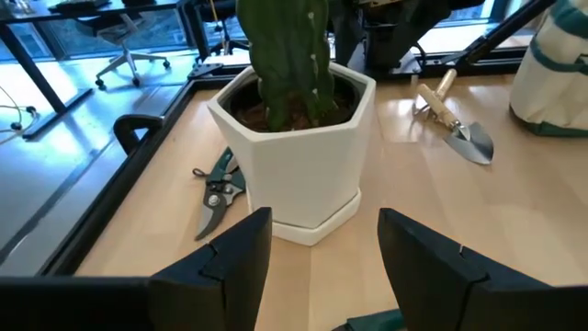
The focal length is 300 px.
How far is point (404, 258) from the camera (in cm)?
8.4
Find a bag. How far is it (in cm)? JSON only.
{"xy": [549, 85], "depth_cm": 34.5}
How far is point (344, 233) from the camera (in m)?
0.307
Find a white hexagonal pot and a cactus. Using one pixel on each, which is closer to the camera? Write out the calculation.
White hexagonal pot: at (300, 165), depth: about 23.3 cm
Cactus: at (282, 23), depth: about 20.2 cm
Compare the depths: 20.2 < 23.3
Answer: cactus
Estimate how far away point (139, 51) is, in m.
3.239
